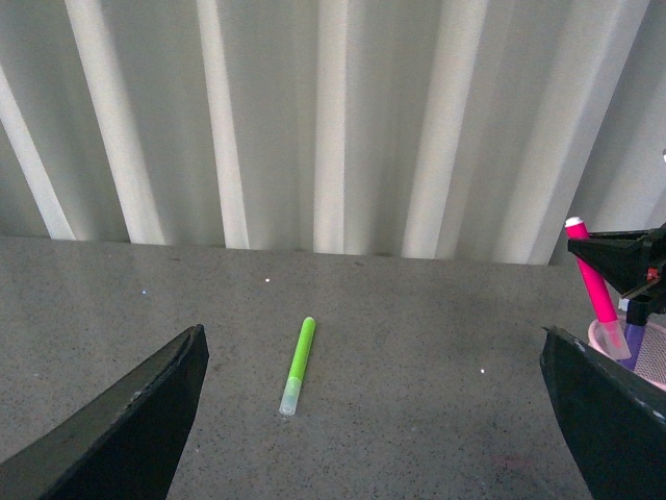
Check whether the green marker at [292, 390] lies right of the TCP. No.
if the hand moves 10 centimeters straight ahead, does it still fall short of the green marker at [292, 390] Yes.
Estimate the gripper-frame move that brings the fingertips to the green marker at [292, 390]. Left by 5.0 centimeters; down by 26.6 centimeters; forward by 22.6 centimeters.
